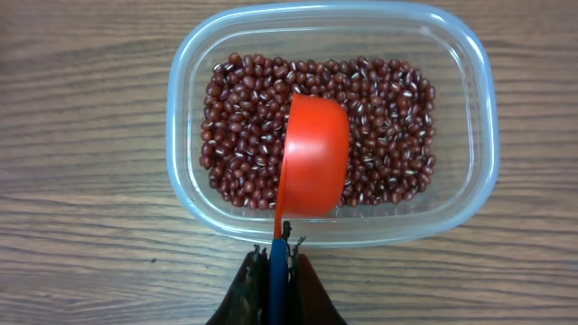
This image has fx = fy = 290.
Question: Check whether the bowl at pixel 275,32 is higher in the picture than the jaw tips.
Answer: yes

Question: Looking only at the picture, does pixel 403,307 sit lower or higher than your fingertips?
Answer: lower

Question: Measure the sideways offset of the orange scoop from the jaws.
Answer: 0.012m right

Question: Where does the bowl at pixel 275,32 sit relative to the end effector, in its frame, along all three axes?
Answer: 0.006m left, 0.069m up, 0.102m forward

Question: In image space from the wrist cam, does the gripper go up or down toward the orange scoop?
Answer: up

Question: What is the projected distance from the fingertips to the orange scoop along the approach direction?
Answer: around 0.043m

